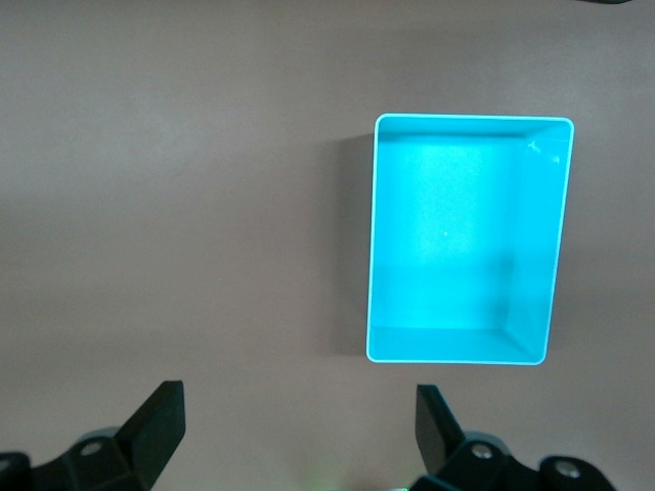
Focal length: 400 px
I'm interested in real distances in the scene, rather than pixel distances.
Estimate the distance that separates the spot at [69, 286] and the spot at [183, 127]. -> around 0.313 metres
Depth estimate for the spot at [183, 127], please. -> around 0.575 metres
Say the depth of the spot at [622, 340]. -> around 0.624 metres
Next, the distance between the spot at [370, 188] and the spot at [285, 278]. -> around 0.190 metres
